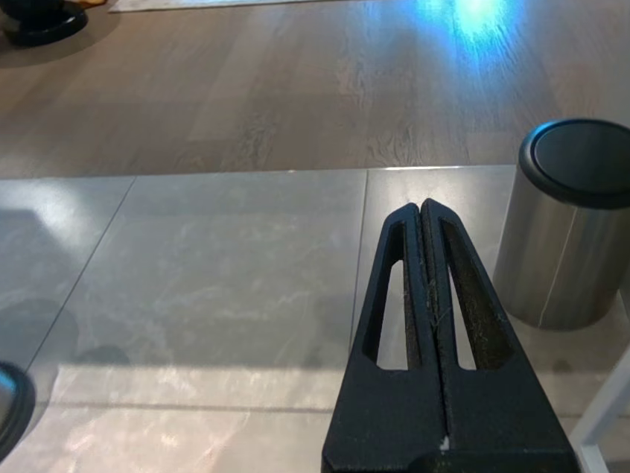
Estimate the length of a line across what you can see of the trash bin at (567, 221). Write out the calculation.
Physical span ~ 35.6 cm
Edge pixels: (524, 321), (610, 122)
Apparent span = sqrt((610 - 524)**2 + (321 - 122)**2) = 217 px
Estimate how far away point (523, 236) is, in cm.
75.6
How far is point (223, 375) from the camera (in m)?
0.828
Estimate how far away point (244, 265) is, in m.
0.984
